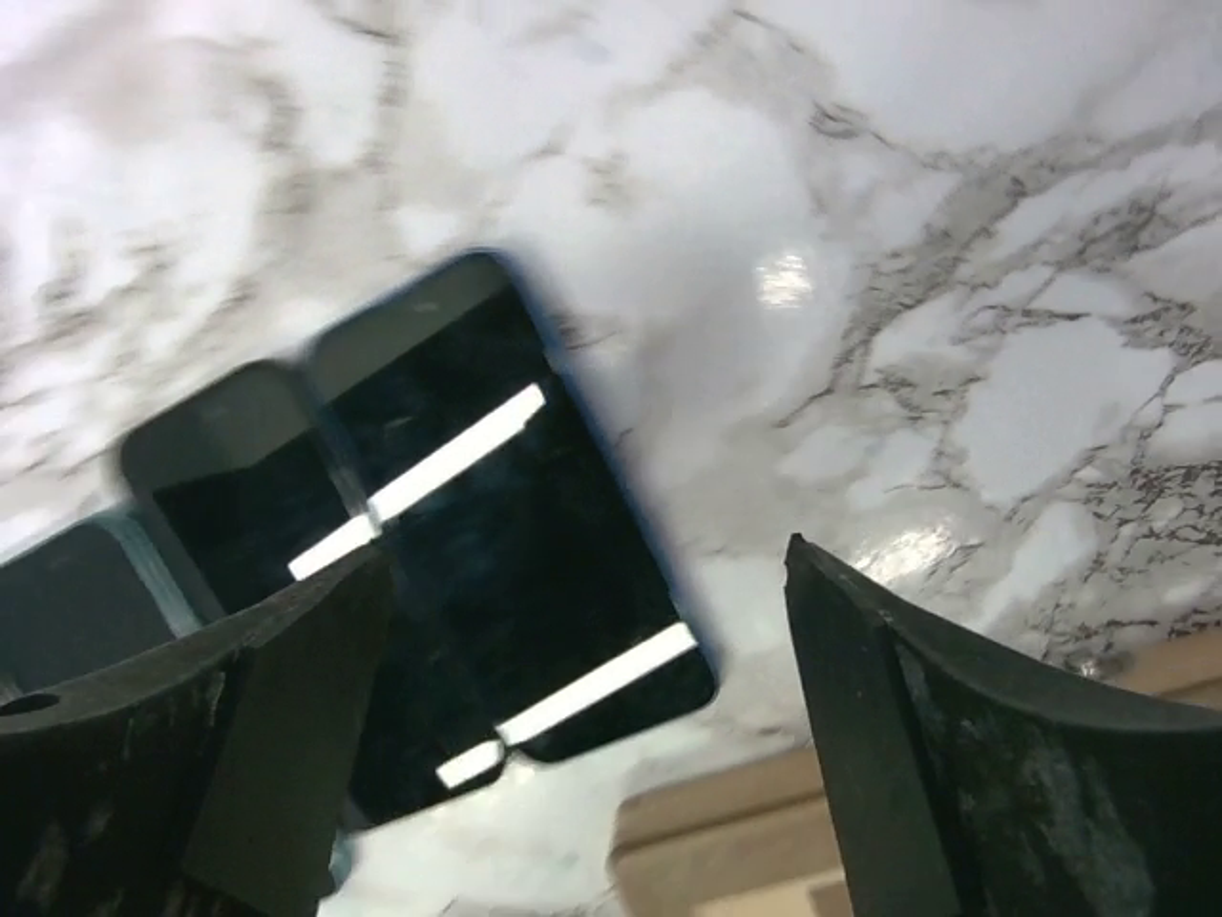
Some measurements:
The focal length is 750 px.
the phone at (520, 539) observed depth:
219 millimetres.
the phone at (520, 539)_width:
70 millimetres.
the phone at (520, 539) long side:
147 millimetres.
